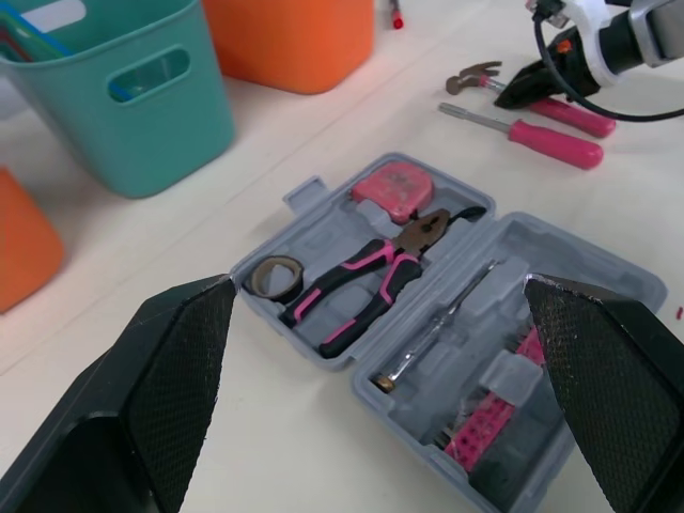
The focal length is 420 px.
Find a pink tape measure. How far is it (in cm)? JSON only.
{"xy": [400, 187], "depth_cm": 36.1}
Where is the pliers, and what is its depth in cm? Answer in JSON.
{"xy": [402, 251], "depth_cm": 32.4}
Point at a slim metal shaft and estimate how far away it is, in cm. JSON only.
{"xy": [450, 109], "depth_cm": 45.7}
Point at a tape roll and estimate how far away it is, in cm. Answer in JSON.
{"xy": [264, 267], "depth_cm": 33.2}
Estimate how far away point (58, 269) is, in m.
0.369
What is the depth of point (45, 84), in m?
0.317
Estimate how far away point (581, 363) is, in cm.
7.9
